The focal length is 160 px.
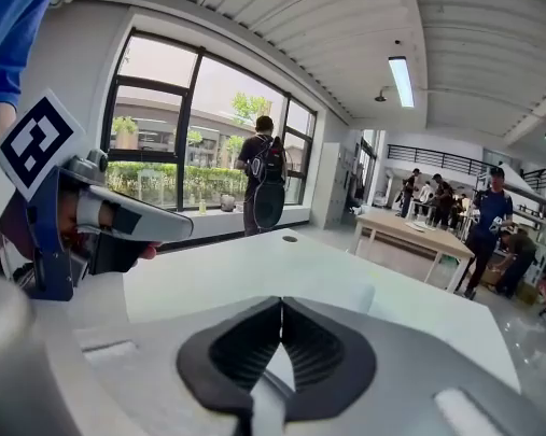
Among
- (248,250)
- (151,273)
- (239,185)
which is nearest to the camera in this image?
(151,273)

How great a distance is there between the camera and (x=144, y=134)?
5.040 ft

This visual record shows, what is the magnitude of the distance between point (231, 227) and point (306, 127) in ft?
9.326

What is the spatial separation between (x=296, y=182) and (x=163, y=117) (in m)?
2.915

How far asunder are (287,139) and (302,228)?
1905 mm

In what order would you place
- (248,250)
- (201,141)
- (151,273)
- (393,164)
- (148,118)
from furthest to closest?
(393,164) > (201,141) > (148,118) > (248,250) > (151,273)

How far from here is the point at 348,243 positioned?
288.0cm

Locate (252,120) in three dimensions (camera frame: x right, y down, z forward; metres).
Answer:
(-0.354, -1.649, 2.508)

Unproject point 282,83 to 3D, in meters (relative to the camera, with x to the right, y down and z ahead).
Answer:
(0.151, -2.385, 2.414)

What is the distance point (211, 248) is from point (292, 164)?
3.311m

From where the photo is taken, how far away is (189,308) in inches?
9.92

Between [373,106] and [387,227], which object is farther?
[373,106]

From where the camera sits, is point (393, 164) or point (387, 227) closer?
point (387, 227)

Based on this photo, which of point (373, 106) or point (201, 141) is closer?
point (201, 141)

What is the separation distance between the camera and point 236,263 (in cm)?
41.3

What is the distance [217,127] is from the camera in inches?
84.93

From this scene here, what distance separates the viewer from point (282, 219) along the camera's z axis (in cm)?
324.9

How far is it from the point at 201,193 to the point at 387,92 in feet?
12.429

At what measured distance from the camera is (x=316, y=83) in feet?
8.552

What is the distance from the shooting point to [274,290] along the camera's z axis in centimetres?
33.1

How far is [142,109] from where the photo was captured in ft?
4.636

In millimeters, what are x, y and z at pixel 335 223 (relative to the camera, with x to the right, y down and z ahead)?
(1570, 135, 3934)

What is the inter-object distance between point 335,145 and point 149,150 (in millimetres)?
3300
